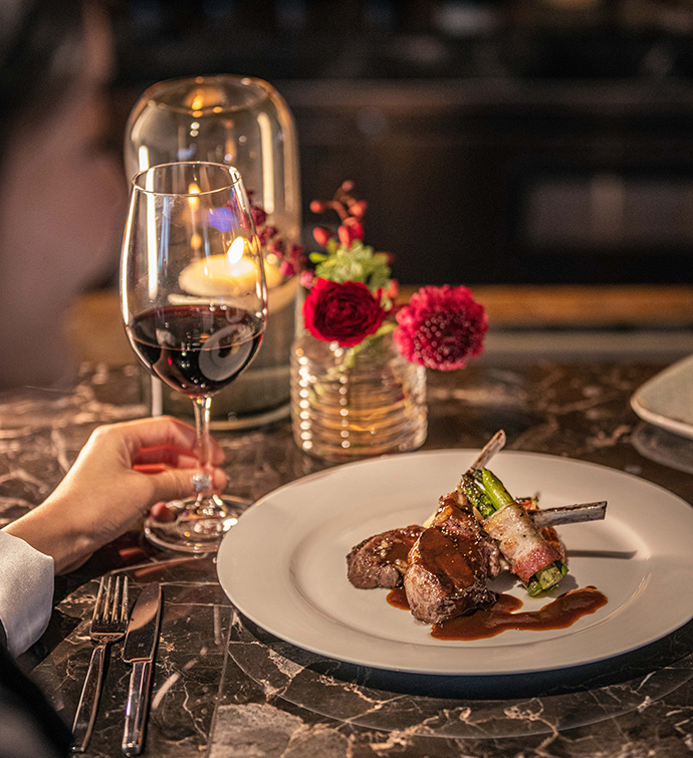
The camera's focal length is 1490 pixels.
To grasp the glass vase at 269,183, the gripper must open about 12 cm.
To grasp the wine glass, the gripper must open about 8 cm.
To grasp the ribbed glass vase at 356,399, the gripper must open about 9 cm.
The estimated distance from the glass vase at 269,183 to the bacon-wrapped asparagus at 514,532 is 39 cm.
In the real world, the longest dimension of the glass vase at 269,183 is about 24 cm.
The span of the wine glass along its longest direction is 22 cm.
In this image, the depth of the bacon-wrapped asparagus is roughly 79 cm.
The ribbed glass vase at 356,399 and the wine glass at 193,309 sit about 17 cm from each other.
